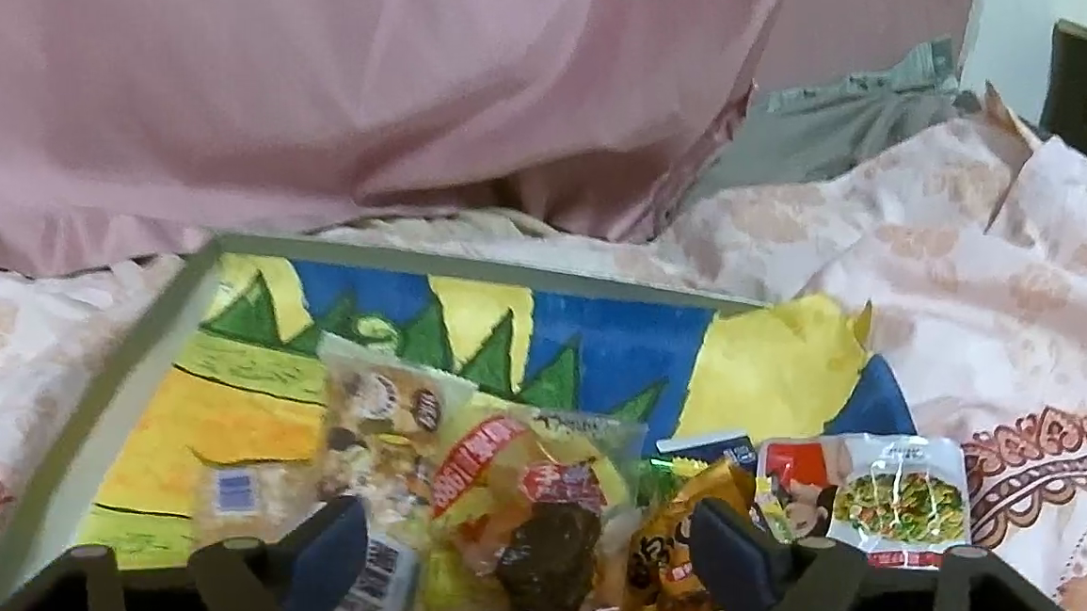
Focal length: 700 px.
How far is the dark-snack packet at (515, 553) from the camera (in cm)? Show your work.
Physical span ≈ 5.9 cm
Opposite edges: (434, 545), (624, 564)
Span in the image = √((624 − 434)² + (564 − 545)²) = 191 px
Depth = focal length × physical span / span in the image = 700 × 5.9 / 191 = 21.6 cm
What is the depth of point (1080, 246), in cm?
35.1
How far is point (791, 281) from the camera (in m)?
0.400
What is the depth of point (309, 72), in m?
0.427
